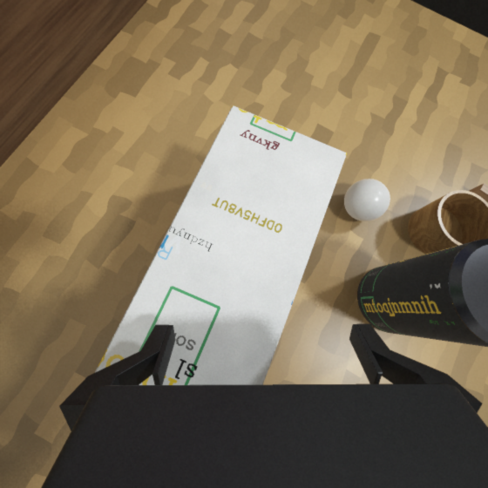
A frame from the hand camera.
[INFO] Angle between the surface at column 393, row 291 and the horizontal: 90°
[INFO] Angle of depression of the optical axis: 76°
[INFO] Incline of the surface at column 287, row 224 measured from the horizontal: 0°
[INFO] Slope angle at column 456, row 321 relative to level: 90°
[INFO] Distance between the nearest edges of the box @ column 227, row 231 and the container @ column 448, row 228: 4.6 inches
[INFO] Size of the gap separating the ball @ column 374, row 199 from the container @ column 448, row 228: 1.5 inches
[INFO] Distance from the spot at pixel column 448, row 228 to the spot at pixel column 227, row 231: 10.2 inches
